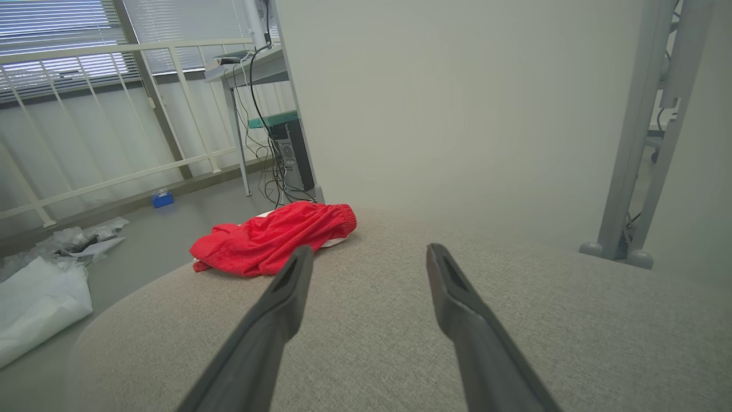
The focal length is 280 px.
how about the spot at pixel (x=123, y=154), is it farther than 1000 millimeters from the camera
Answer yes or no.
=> Yes
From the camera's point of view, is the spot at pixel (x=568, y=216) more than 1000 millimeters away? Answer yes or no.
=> No
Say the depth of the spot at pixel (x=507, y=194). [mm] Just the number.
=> 618
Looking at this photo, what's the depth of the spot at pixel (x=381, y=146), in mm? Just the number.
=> 832
